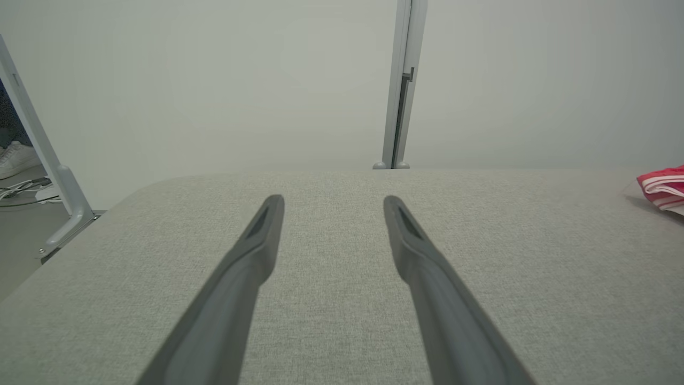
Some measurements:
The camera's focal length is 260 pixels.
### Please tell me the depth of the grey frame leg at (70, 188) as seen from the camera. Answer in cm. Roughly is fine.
Approx. 84 centimetres.

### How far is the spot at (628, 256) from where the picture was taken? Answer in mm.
Approx. 264 millimetres.

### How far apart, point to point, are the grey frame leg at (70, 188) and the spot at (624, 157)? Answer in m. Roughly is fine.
Approx. 1.79 metres.

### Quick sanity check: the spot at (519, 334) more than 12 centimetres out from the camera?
Yep.

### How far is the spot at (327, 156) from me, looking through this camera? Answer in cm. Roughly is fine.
Approx. 78 centimetres.

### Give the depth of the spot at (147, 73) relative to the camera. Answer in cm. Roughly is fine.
Approx. 67 centimetres.

